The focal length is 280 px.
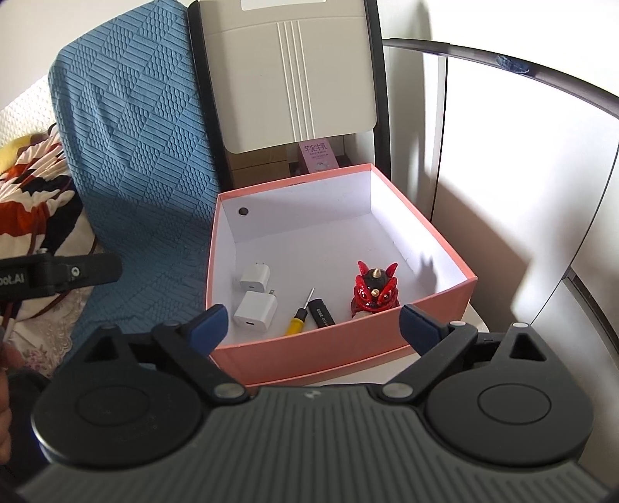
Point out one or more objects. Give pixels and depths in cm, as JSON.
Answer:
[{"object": "dark curved rail", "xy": [503, 64], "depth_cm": 25.9}, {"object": "beige panel", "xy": [286, 77], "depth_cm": 41.6}, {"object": "open pink box", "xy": [341, 350], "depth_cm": 26.8}, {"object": "red lion figurine", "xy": [373, 292], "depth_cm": 32.4}, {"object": "black stick", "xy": [321, 312], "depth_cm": 37.5}, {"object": "small pink carton", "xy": [315, 157], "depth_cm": 125.5}]

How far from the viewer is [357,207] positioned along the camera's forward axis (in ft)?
1.76

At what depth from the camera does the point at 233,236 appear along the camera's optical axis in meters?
0.51

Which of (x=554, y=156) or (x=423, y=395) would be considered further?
(x=554, y=156)

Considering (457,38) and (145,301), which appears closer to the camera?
(457,38)

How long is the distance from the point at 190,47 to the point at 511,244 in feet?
1.90

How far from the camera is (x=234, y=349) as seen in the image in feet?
0.75

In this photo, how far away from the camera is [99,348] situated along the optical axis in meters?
0.07

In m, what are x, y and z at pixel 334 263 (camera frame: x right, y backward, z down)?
(0.033, -0.463, 0.036)

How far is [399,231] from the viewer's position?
0.45 m

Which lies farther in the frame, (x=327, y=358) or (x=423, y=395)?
(x=327, y=358)

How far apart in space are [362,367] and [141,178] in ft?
1.56

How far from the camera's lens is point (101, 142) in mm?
402

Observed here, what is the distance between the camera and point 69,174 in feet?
1.60

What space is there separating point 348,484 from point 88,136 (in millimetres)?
597

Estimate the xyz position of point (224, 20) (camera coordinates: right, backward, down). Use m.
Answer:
(-0.143, -0.347, -0.351)

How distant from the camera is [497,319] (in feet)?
1.34

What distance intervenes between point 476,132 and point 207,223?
49.4 centimetres
